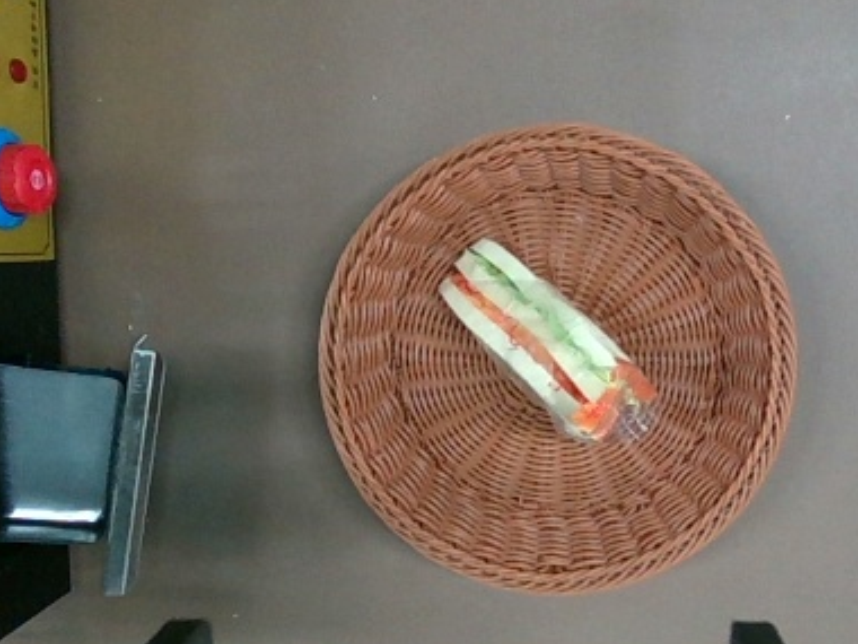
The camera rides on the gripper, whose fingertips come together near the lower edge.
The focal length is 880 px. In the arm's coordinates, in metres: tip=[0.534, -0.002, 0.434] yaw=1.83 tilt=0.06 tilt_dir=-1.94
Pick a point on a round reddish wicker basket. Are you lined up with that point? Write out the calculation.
Round reddish wicker basket: at (459, 462)
Spot straight below the gripper: (544, 374)
Offset right in the picture ≈ -0.063 m
Offset up in the picture ≈ -0.076 m
Picture right, in the arm's axes = (cos(yaw), sin(yaw)) = (cos(1.83), sin(1.83)) = (-0.256, 0.967)
Picture up, in the arm's axes = (-sin(yaw), cos(yaw)) = (-0.967, -0.256)
Move = offset right × picture right + offset up × picture up = -0.063 × (-0.256, 0.967) + (-0.076) × (-0.967, -0.256) = (0.090, -0.041) m
Target = tip + move = (0.534, -0.002) + (0.090, -0.041) = (0.624, -0.043) m
Distance to move = √(0.090² + (-0.041)²) = 0.099 m
Lined up (within 0.02 m)? 0.099 ≥ 0.02, so no
